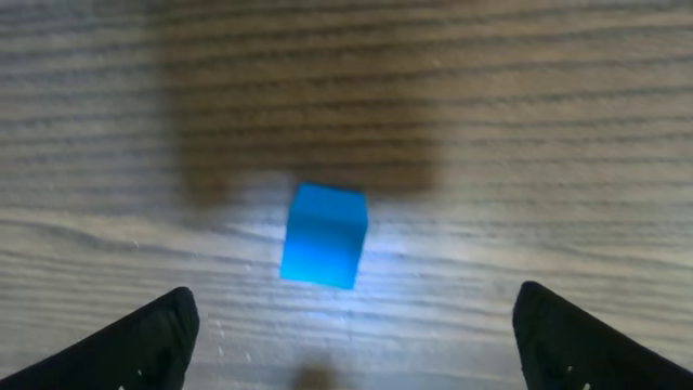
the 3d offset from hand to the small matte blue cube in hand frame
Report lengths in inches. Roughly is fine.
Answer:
0 inches left, 1 inch up and 1 inch forward, relative to the hand.
